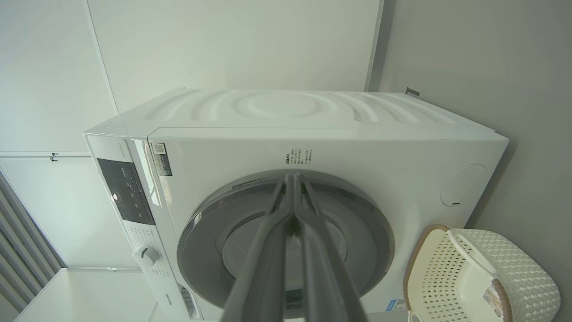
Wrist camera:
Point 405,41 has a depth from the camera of 66cm.
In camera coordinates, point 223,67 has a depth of 87cm.
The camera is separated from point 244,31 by 83cm.
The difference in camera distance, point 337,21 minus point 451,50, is 34cm.
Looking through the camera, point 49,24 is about 75cm away.
